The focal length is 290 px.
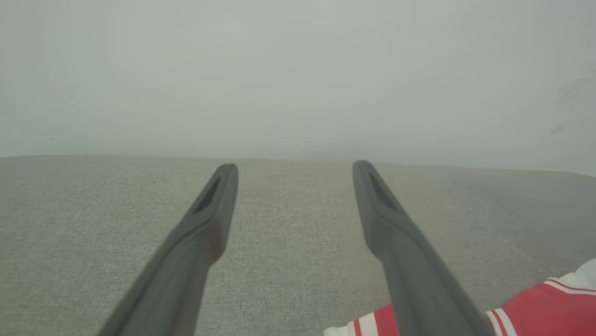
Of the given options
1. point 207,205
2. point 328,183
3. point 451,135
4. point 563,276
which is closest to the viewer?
point 207,205

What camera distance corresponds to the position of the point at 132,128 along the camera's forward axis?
0.576 metres

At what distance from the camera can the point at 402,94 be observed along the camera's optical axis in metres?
0.590

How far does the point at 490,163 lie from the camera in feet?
2.320

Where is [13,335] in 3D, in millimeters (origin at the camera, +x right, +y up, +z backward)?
(-197, -116, -201)

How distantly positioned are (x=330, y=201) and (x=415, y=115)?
14.67 inches

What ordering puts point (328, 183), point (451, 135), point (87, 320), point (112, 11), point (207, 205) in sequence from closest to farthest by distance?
point (207, 205) → point (87, 320) → point (328, 183) → point (112, 11) → point (451, 135)

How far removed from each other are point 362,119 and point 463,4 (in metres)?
0.287

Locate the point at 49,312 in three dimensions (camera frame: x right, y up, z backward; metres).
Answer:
(-0.182, -0.106, -0.217)

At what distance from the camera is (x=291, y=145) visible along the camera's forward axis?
24.66 inches

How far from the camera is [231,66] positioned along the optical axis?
0.531 m

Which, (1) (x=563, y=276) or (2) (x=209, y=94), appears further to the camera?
(2) (x=209, y=94)

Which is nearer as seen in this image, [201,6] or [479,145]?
[201,6]

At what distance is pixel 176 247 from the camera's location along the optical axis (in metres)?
0.072

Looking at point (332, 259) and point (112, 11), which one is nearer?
point (332, 259)

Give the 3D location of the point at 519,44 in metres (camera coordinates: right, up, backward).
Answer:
(0.456, 0.254, -0.555)

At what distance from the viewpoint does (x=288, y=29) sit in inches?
19.89

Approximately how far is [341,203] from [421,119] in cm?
37.9

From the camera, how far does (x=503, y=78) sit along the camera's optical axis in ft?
1.940

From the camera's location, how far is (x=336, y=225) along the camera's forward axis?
31.8cm

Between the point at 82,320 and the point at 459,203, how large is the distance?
0.408 metres

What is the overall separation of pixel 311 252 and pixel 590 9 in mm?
760

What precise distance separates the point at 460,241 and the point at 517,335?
0.119 metres
